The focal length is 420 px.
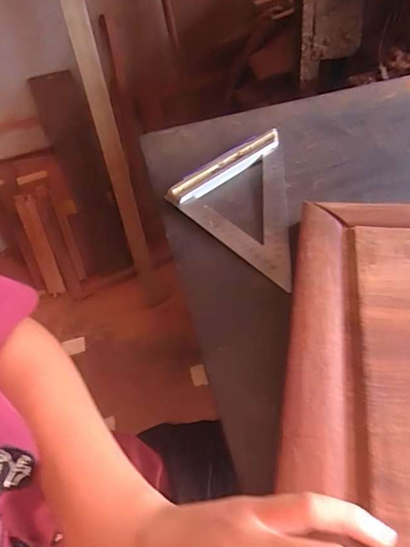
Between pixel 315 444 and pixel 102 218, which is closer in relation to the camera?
pixel 315 444

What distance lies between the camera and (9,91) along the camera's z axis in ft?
4.353

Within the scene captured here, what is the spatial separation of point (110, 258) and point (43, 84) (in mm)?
691

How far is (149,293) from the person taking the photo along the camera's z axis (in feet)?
4.790

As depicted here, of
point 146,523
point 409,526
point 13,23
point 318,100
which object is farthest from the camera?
point 13,23

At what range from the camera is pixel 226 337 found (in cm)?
35.8

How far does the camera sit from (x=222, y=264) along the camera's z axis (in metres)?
0.410

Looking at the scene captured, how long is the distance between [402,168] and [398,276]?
21.4 centimetres

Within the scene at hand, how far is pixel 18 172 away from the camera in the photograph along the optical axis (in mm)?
1396

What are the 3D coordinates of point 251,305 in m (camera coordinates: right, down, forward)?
(0.042, 0.028, 0.375)

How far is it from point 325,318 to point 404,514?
13.2 cm

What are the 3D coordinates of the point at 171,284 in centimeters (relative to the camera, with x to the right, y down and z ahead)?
(-10.9, 3.6, 142.2)

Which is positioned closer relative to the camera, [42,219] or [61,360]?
[61,360]

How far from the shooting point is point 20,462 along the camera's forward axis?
0.274m

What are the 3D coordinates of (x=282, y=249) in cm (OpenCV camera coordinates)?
(7.7, -2.4, 40.9)

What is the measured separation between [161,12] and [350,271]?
1.233 m

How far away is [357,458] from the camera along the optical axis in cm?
23.6

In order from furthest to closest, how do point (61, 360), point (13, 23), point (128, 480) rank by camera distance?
point (13, 23)
point (61, 360)
point (128, 480)

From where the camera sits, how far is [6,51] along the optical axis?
124.7cm

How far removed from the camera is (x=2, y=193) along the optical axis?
1.434 metres

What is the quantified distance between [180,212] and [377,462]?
31.4cm

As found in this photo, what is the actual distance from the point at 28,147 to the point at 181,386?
34.70 inches

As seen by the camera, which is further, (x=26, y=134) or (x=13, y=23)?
(x=26, y=134)
